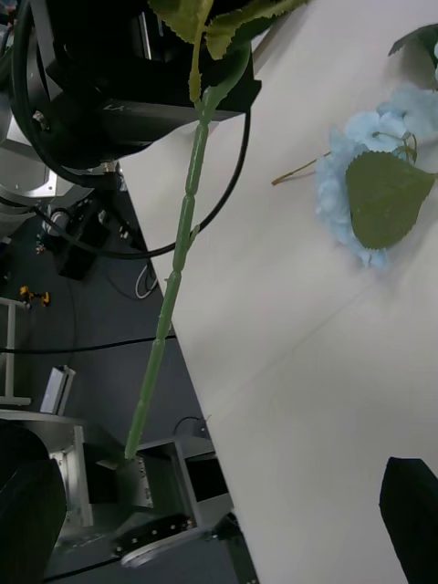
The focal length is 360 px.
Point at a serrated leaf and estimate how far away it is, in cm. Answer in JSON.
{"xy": [383, 197], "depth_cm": 32.9}
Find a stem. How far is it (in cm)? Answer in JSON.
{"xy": [287, 175], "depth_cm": 49.3}
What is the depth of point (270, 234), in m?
0.49
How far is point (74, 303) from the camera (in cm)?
263.7
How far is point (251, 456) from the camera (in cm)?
41.3
